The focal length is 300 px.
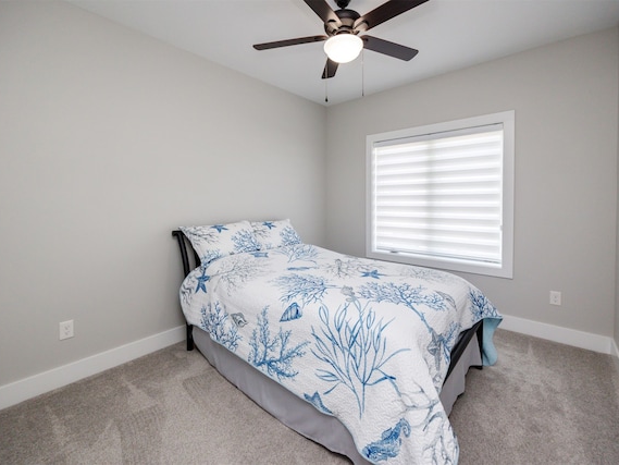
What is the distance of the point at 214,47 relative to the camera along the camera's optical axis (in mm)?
2601

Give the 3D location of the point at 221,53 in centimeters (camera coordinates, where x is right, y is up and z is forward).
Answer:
(-78, 159, 271)

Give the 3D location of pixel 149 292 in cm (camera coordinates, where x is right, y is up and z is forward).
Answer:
(-132, -49, 252)

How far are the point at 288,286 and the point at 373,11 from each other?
5.32 ft

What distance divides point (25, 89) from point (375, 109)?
3102mm

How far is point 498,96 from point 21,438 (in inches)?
163

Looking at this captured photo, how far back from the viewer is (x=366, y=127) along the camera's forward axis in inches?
145

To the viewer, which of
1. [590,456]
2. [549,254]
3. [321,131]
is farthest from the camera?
[321,131]

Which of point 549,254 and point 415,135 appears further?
point 415,135

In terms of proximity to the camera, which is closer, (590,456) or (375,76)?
(590,456)

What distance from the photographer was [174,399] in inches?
74.8

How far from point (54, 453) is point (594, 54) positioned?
4315mm

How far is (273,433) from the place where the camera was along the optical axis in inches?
63.2

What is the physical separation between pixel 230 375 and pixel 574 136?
323 centimetres

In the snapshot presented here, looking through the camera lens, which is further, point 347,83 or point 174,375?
point 347,83

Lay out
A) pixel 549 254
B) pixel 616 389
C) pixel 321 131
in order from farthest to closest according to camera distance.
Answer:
1. pixel 321 131
2. pixel 549 254
3. pixel 616 389

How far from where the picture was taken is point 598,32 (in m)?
2.29

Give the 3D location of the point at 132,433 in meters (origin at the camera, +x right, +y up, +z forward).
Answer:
(-0.94, -1.07, 1.62)

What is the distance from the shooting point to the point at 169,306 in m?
2.65

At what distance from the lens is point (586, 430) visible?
157 cm

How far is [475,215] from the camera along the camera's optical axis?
9.66ft

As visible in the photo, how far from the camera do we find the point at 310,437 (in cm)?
155

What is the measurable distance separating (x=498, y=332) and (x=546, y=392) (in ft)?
3.09
